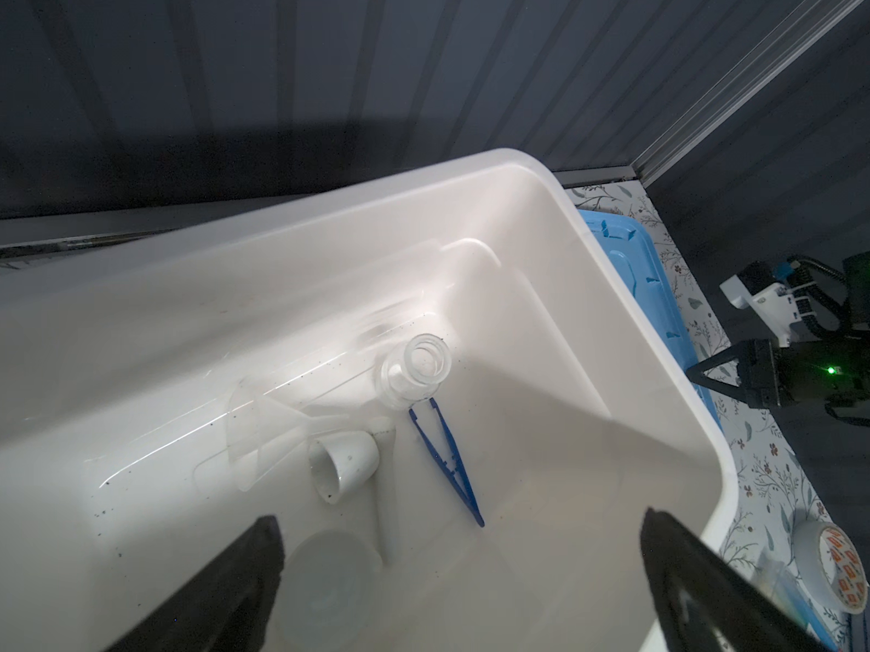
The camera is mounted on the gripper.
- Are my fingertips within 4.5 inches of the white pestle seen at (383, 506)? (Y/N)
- N
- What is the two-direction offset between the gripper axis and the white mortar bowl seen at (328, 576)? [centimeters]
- Shift 9.1 centimeters to the left and 17.3 centimeters down.
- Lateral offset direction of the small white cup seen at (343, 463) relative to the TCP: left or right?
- Pretty sure it's left.
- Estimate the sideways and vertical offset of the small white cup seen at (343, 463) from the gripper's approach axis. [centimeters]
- To center the small white cup seen at (343, 463) on the tool axis, the gripper moves 7.8 centimeters to the left and 10.2 centimeters down.
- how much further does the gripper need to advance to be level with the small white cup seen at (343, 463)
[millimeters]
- 121 millimeters ahead.
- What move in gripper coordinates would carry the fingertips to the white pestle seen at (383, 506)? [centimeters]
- Using the gripper's own axes, the move from the fingertips to the white pestle seen at (383, 506) is 5.9 centimeters to the left, 15.7 centimeters down and 13.5 centimeters forward.
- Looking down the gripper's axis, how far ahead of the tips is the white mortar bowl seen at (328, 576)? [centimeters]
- That'd be 9.5 centimeters.
